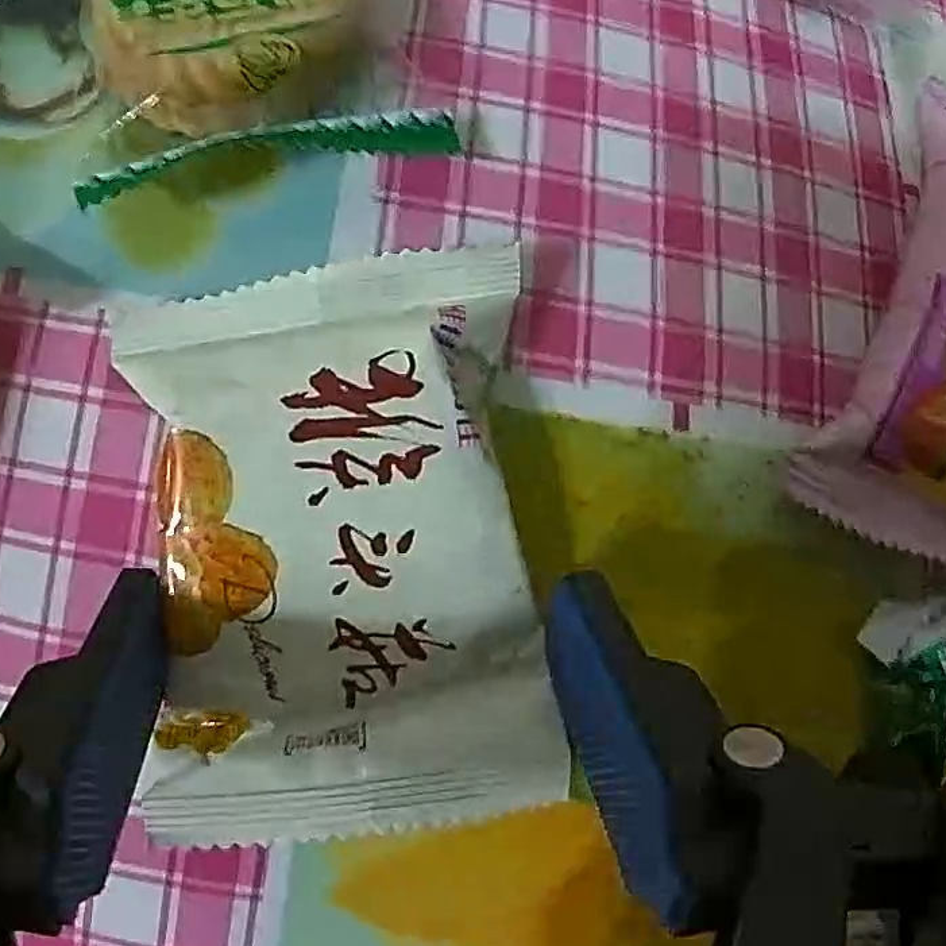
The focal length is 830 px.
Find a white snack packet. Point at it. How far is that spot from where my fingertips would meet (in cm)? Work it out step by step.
Where the fingertips would meet: at (351, 590), depth ≈ 13.1 cm
White snack packet: at (346, 585), depth ≈ 11.4 cm
Forward = object depth - fingertip depth = 11.4 - 13.1 = -1.7 cm
Right of the fingertips ≈ -0.1 cm
Down from the fingertips ≈ -0.5 cm
Distance = √(forward² + right² + down²) = √((-1.7)² + (-0.1)² + (-0.5)²) = 1.8 cm
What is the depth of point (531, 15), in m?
0.164
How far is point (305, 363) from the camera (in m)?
0.120
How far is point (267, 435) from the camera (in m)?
0.117
